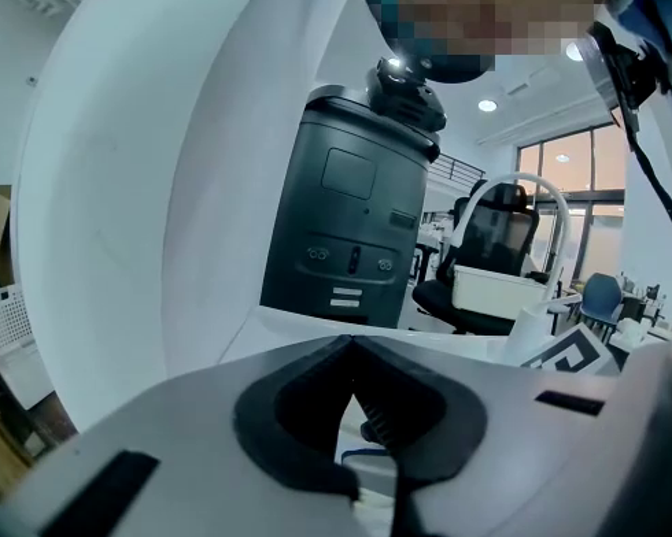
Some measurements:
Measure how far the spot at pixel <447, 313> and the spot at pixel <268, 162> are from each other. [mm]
It comes to 788 mm.
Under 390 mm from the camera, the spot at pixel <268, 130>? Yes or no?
Yes
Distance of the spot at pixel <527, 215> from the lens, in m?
Roughly 0.868 m.
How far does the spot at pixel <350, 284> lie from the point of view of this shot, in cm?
Approximately 63.5 cm.
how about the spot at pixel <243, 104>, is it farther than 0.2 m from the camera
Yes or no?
No
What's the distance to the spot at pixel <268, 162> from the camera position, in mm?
Roughly 198 mm.
